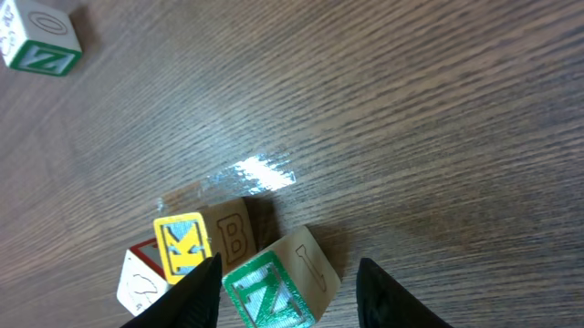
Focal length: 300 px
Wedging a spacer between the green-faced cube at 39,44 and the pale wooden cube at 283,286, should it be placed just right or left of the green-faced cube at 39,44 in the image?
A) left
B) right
B
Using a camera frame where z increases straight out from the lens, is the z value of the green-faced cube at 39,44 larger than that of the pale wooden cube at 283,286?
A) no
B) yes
B
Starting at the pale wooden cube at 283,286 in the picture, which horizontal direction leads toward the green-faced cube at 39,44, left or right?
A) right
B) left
B
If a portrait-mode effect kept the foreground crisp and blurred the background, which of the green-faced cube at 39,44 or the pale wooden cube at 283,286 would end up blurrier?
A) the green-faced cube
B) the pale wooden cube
A
